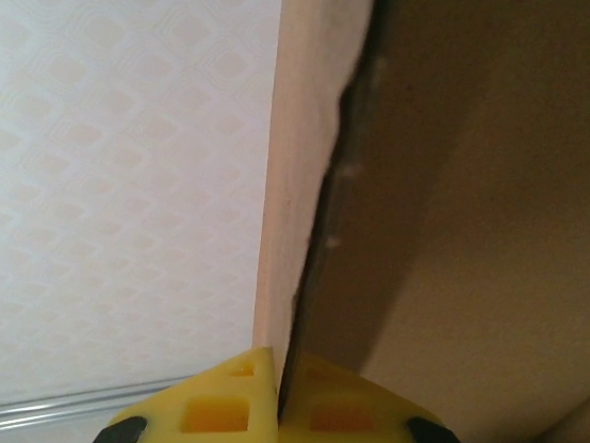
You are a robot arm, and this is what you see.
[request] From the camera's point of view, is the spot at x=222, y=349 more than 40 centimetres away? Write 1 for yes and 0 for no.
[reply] 1
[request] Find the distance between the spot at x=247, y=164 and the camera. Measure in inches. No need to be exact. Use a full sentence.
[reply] From where the picture was taken, the spot at x=247, y=164 is about 19 inches away.
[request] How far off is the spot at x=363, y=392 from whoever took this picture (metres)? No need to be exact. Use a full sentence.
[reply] The camera sees the spot at x=363, y=392 at a depth of 0.07 metres.
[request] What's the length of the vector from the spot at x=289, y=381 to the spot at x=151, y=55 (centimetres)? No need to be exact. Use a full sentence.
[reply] The spot at x=289, y=381 and the spot at x=151, y=55 sit about 35 centimetres from each other.
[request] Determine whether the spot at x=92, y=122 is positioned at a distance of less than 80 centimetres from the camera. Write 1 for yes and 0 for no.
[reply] 1
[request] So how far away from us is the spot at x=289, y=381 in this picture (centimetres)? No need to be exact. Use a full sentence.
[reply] Seen from the camera, the spot at x=289, y=381 lies at a depth of 7 centimetres.
